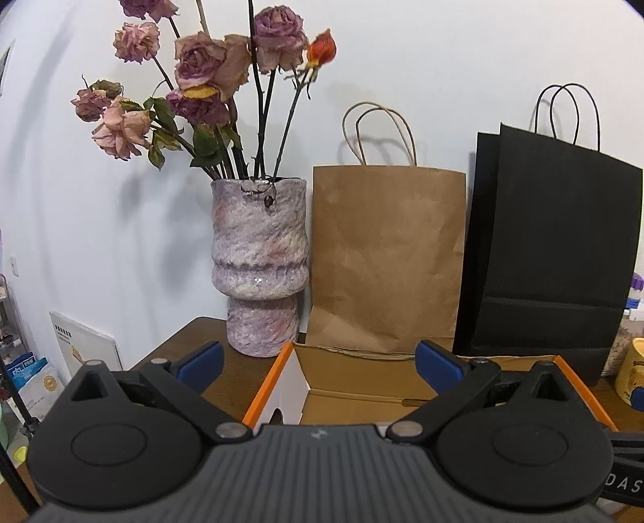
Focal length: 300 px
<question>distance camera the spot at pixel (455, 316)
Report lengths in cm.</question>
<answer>around 36.3 centimetres</answer>
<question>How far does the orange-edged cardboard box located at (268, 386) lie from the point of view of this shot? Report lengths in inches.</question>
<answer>around 9.5 inches</answer>
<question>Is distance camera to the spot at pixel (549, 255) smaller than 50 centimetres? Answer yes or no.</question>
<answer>yes</answer>
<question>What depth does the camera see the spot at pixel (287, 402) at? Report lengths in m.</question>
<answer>around 0.271 metres</answer>
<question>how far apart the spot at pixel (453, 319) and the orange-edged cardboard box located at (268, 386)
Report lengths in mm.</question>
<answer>around 253 millimetres</answer>
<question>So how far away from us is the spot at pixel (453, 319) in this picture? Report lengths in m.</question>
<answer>around 0.364 metres</answer>
